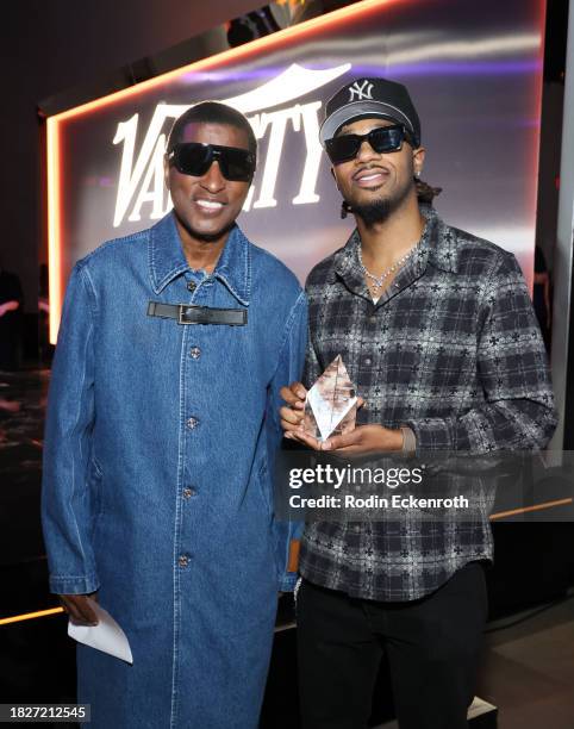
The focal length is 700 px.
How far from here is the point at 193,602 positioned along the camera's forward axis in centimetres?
147

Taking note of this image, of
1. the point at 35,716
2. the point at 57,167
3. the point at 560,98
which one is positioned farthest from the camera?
the point at 57,167

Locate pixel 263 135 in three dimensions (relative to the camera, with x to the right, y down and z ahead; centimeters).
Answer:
(-16, -158, 484)

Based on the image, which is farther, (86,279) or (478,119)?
(478,119)

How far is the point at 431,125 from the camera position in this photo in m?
3.47

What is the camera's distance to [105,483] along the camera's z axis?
1472 mm

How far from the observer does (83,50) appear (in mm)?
9805

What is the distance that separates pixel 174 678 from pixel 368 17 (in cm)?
361

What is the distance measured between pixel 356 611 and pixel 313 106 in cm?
357

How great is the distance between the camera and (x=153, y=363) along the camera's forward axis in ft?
4.76

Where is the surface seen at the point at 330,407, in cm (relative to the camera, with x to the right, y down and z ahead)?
(9, 9, 142)

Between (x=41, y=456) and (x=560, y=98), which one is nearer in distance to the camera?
(x=560, y=98)

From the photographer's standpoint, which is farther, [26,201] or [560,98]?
[26,201]

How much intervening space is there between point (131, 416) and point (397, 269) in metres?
0.69

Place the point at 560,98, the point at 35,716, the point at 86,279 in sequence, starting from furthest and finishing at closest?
the point at 560,98 > the point at 35,716 > the point at 86,279

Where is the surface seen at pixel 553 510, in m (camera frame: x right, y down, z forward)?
(1.32, 0.72, 3.48)

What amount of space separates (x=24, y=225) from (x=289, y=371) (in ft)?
35.3

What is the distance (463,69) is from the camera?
3293 mm

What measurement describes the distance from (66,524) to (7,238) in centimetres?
1093

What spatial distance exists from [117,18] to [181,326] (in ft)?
30.2

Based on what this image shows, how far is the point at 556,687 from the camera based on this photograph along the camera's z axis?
2867 millimetres

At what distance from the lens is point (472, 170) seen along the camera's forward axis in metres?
3.30

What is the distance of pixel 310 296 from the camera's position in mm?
1770
